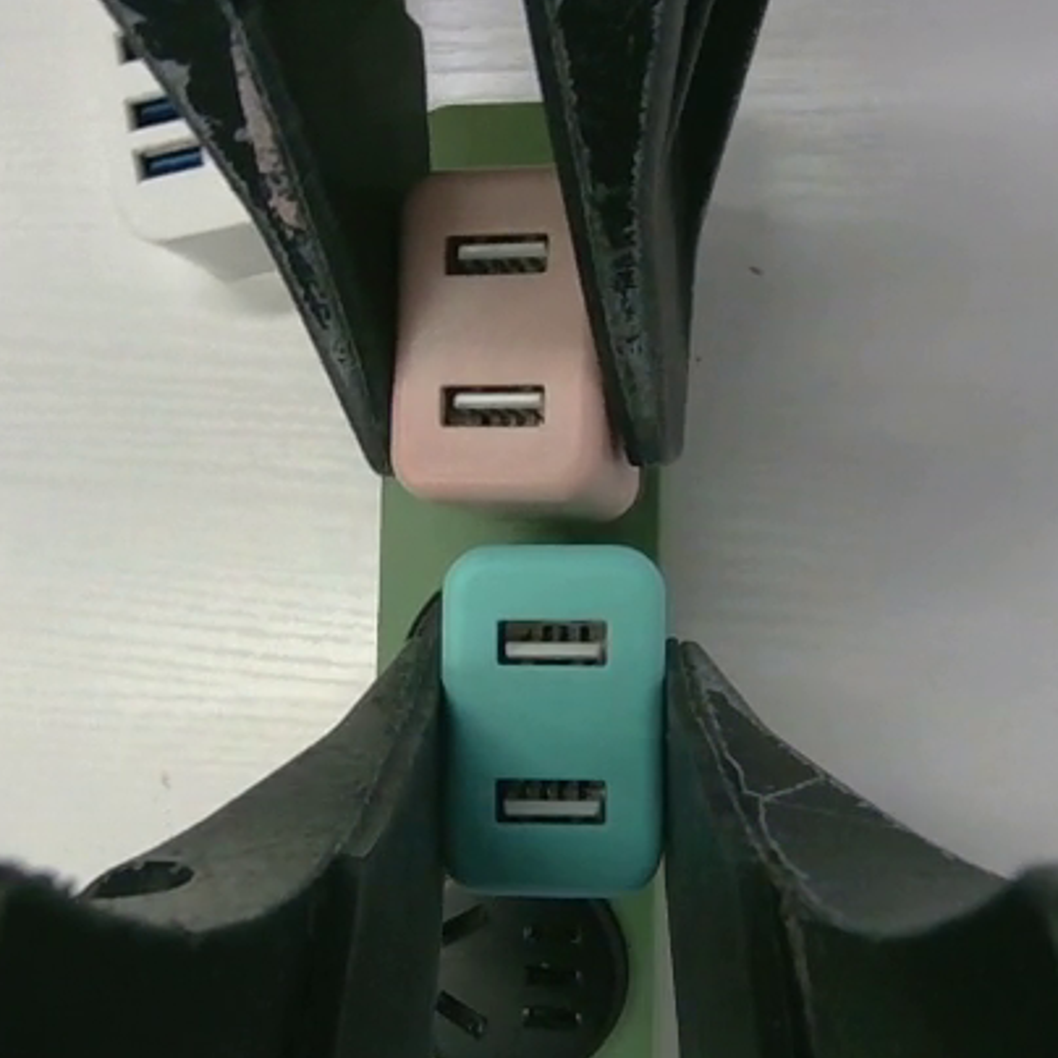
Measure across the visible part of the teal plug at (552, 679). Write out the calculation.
Actual size: about 3.9 cm
Opposite edges: (552, 546), (552, 896)
Size in pixels = 896 - 546 = 350 px
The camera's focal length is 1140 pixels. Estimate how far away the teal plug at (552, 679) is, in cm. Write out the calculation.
Depth = focal length * actual size / size in pixels = 1140 * 3.9 / 350 = 12.7 cm
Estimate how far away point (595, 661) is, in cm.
12.9
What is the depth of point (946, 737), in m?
0.22
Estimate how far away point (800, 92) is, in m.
0.22
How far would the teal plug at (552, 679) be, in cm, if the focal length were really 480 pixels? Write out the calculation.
Depth = focal length * actual size / size in pixels = 480 * 3.9 / 350 = 5.3 cm
